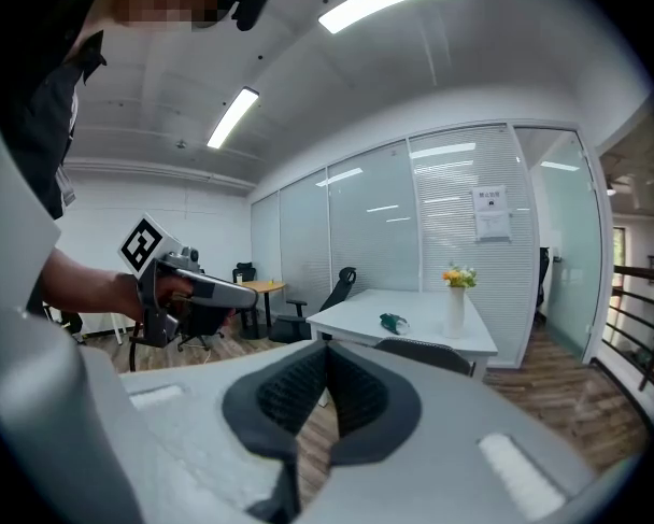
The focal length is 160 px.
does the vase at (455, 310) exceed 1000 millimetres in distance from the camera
Nope
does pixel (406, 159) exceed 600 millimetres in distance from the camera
Yep
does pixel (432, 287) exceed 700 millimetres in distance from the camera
Yep
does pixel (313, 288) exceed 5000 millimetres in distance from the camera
Nope
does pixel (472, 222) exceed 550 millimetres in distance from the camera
Yep
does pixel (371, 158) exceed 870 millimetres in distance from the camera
Yep
